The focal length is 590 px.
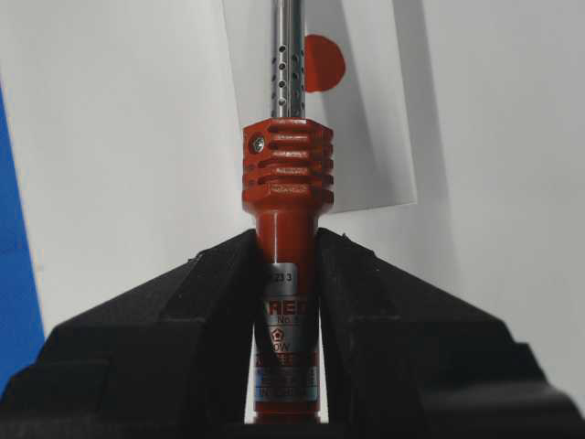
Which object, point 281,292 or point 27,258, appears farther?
point 27,258

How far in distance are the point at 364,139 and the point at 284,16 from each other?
0.173 feet

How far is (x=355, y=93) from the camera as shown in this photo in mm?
193

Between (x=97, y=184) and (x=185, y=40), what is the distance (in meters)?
0.061

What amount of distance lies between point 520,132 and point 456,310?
0.483 ft

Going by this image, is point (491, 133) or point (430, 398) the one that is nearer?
point (430, 398)

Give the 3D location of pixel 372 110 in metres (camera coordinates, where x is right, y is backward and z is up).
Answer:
(0.027, -0.194, 0.038)

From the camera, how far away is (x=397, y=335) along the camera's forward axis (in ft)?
0.262

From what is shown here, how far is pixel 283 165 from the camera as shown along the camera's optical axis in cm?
14.8

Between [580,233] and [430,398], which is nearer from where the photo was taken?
[430,398]

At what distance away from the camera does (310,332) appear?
0.472 feet

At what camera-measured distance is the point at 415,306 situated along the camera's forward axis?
0.295 ft

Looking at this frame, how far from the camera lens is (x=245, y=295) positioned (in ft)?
0.414

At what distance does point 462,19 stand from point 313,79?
0.212 ft

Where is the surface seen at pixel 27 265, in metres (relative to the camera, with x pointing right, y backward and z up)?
(-0.098, -0.222, -0.014)

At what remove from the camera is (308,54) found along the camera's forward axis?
7.52 inches

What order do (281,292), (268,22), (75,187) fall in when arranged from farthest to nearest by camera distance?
(75,187) → (268,22) → (281,292)

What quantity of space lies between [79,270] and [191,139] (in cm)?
6.3

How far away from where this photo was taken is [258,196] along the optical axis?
148mm

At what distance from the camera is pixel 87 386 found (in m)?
0.069

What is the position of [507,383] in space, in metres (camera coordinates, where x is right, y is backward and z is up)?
(0.026, -0.071, -0.019)

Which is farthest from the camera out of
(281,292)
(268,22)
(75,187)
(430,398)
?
(75,187)

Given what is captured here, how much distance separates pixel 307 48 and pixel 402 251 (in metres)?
0.078
